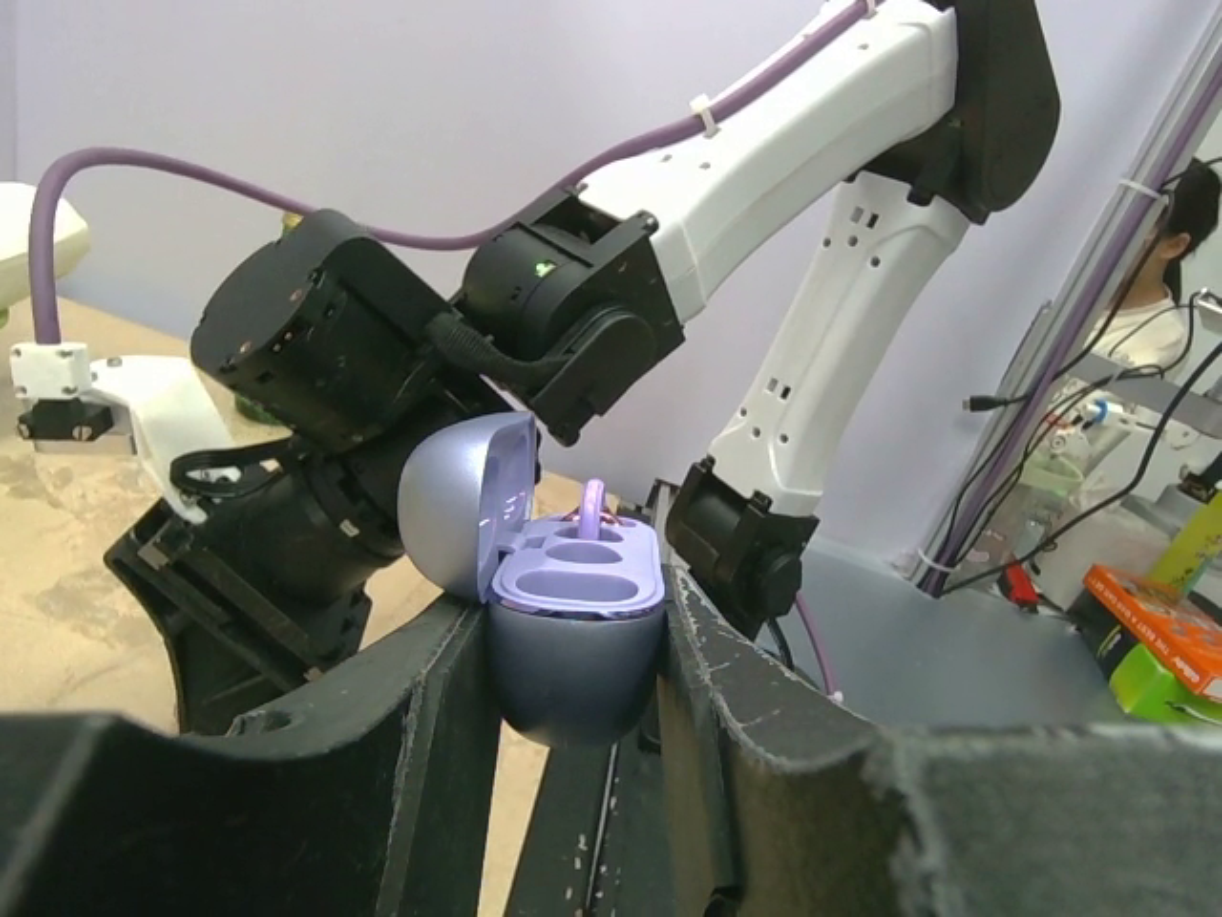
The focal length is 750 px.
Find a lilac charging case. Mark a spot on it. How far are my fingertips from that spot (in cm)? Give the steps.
Where the fingertips would meet: pixel (581, 587), depth ≈ 14.8 cm
Lilac charging case: pixel (569, 583), depth ≈ 11.4 cm
Forward = object depth − fingertip depth = 11.4 − 14.8 = -3.4 cm
Right of the fingertips ≈ 0.0 cm
Down from the fingertips ≈ -0.6 cm
Straight-line distance = √(forward² + right² + down²) = √((-3.4)² + 0.0² + (-0.6)²) = 3.5 cm
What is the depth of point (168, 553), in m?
0.267
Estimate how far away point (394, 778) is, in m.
0.072
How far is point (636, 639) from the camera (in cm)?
10.8
